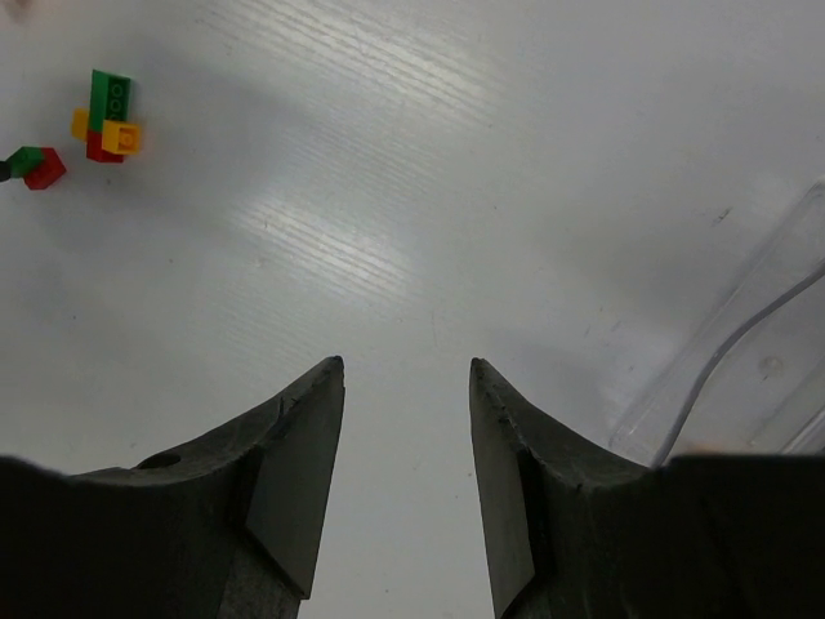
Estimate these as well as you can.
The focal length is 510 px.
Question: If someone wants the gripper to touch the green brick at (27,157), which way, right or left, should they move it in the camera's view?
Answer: Left.

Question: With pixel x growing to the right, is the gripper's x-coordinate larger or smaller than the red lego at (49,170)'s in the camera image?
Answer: Larger.

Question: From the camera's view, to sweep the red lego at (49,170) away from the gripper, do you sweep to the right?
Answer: No.

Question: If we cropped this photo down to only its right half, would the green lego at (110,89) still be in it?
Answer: No.

